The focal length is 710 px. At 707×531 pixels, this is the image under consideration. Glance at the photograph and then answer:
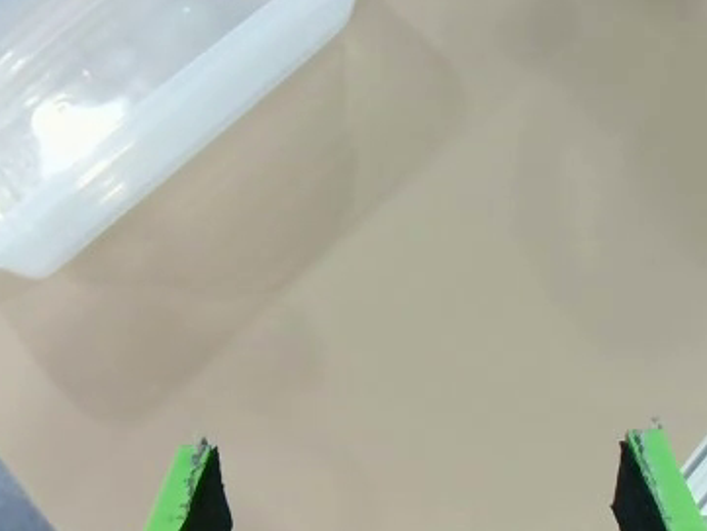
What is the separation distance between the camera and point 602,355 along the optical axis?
435mm

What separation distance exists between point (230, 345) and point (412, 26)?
0.260 meters

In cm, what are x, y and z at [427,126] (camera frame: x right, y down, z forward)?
(5.0, -9.5, 47.4)

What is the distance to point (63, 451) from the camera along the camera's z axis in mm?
411

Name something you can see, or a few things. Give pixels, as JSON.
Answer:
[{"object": "clear tub", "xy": [112, 26]}]

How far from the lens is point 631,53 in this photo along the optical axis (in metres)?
0.496

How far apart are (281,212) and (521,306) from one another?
166 mm

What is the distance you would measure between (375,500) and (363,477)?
16 mm

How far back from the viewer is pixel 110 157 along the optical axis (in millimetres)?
349

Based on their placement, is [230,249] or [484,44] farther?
[484,44]

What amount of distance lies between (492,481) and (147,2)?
40.6cm

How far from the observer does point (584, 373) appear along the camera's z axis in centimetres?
43.2

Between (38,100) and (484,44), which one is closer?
(38,100)

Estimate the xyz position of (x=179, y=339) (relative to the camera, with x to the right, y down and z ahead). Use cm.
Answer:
(-10.9, 4.6, 43.2)

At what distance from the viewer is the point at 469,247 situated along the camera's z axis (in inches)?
17.78

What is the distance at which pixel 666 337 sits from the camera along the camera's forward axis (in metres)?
0.439

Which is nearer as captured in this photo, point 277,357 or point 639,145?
point 277,357

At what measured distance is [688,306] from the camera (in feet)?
1.460
